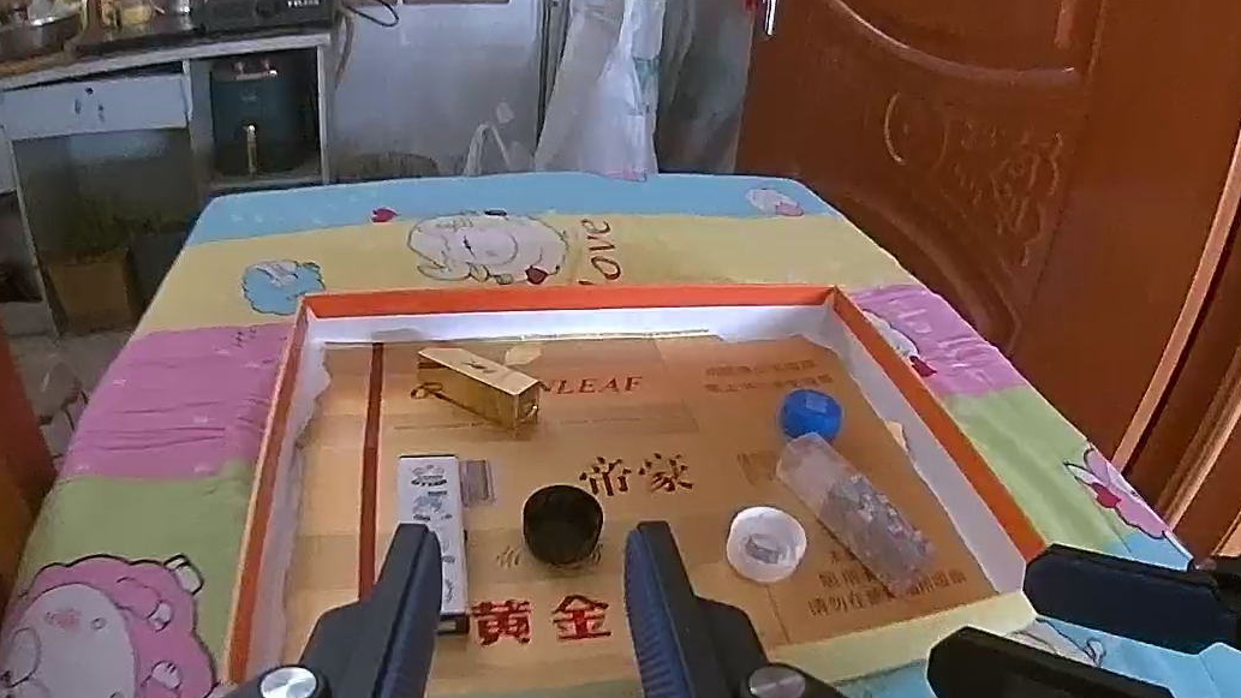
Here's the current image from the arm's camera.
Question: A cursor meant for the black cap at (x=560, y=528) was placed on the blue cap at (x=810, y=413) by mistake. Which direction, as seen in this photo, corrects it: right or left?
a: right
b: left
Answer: b

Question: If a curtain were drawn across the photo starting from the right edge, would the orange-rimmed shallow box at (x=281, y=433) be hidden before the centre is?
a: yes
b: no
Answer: b

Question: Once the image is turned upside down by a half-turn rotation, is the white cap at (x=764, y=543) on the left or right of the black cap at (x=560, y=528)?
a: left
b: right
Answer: a

